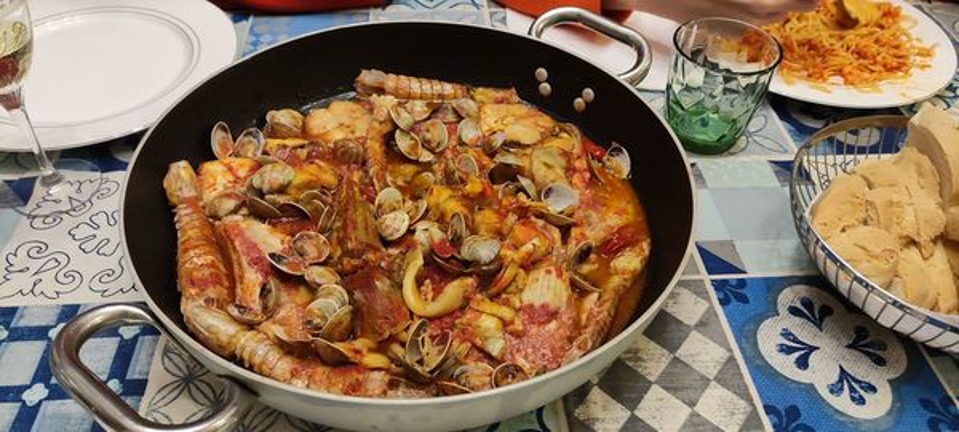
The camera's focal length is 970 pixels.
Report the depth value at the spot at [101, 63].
717 mm
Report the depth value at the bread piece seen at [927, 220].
532 mm
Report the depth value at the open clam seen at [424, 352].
500 mm
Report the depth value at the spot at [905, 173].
554 mm
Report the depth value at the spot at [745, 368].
543 mm
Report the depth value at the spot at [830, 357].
551 mm
